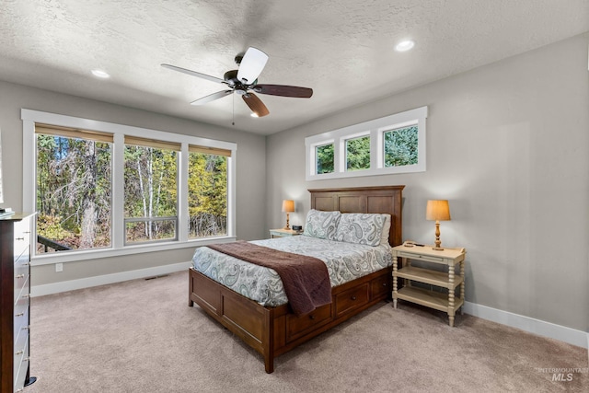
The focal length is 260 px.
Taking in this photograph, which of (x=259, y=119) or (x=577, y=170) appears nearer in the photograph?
(x=577, y=170)

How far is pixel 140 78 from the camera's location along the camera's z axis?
10.4 feet

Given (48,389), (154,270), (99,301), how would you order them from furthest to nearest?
(154,270), (99,301), (48,389)

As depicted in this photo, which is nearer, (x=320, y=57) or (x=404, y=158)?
(x=320, y=57)

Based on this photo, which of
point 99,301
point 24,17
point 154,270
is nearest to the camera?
point 24,17

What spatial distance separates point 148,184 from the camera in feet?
14.8

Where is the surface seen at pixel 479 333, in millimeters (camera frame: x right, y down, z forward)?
(1823, 1355, 2521)

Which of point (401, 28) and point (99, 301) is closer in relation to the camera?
point (401, 28)

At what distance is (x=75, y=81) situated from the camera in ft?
10.7

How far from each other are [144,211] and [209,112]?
2.05 metres

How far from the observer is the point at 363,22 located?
219 cm

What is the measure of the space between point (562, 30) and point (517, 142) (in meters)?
1.00

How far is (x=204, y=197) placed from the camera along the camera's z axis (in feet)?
16.9

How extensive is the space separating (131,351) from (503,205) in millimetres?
3925

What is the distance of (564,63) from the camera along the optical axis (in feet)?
7.99

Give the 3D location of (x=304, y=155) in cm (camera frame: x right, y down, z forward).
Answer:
(19, -83, 509)

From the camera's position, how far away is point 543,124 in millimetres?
2529

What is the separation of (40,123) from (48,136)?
21cm

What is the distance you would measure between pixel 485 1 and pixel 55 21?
11.4 feet

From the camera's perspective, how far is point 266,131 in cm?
561

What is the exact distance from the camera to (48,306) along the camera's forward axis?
3.13 m

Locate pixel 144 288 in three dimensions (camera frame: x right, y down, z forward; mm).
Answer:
(-2207, 1350, 3744)

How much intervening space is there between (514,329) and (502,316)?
0.51 ft
